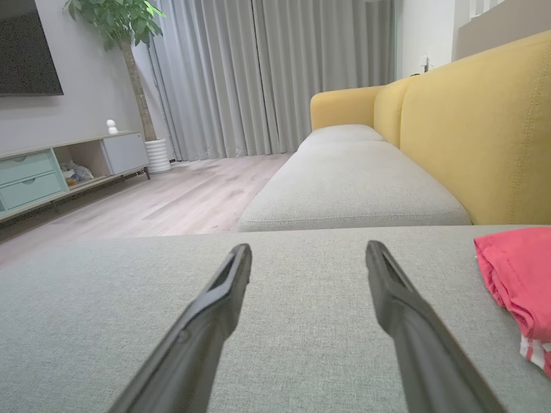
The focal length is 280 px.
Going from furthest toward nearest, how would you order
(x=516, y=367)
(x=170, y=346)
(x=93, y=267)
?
(x=93, y=267) > (x=516, y=367) > (x=170, y=346)

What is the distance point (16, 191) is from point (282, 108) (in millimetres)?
2749

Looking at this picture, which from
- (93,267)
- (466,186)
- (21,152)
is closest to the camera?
(93,267)

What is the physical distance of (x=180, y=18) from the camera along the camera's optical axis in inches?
142.91

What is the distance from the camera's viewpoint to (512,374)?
17.6 cm

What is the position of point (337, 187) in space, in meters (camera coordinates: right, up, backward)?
(0.162, 0.050, -0.734)

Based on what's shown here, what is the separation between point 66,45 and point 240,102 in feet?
5.813

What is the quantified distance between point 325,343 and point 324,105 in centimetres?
280.4

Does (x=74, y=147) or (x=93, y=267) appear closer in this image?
(x=93, y=267)

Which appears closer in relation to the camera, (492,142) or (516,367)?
(516,367)

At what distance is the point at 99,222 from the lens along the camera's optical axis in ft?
6.416

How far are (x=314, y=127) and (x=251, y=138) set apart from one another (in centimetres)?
126.2

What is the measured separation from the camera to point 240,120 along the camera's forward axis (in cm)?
387.1

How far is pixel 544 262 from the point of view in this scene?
0.226 metres

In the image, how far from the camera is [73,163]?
2.585m

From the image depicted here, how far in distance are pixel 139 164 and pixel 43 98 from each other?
86.5 centimetres

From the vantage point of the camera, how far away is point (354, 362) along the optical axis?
210mm

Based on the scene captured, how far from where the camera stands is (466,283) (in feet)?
0.900

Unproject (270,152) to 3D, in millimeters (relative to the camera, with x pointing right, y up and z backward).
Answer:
(-57, 718, -3916)

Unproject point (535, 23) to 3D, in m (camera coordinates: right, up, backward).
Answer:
(0.798, 0.569, -0.800)

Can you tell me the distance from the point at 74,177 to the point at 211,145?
184.1 centimetres

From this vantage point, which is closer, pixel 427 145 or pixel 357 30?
pixel 427 145

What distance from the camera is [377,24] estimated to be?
319.4cm
